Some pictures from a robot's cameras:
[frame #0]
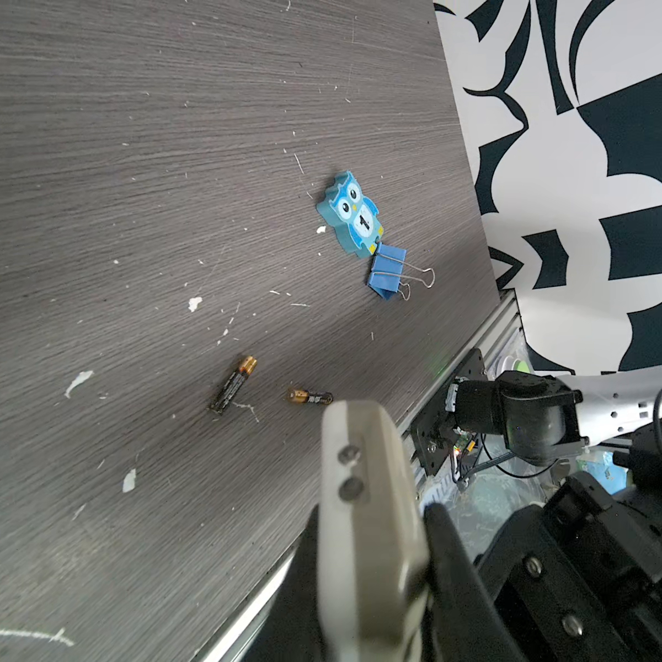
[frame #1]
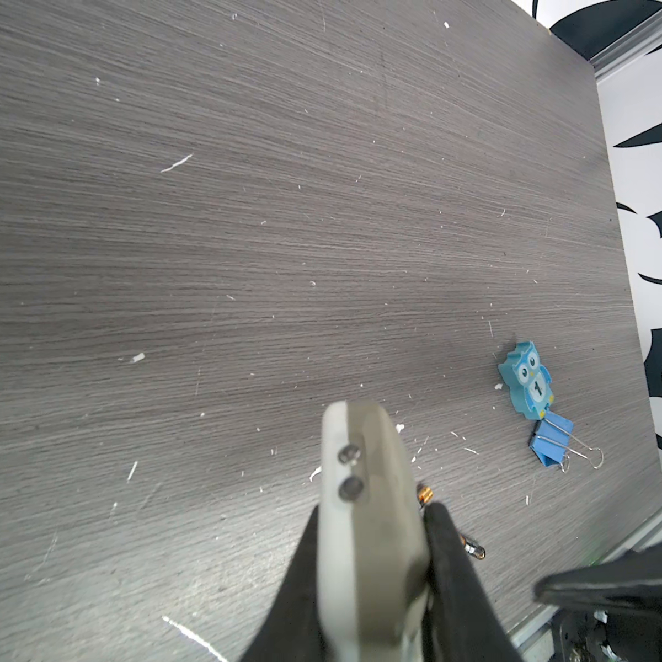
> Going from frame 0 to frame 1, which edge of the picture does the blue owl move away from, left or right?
left
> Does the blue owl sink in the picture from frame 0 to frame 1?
yes
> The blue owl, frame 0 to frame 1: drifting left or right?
right
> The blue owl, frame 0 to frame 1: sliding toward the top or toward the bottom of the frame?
toward the bottom
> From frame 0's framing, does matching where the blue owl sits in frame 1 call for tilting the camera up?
yes
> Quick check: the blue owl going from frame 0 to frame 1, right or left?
right
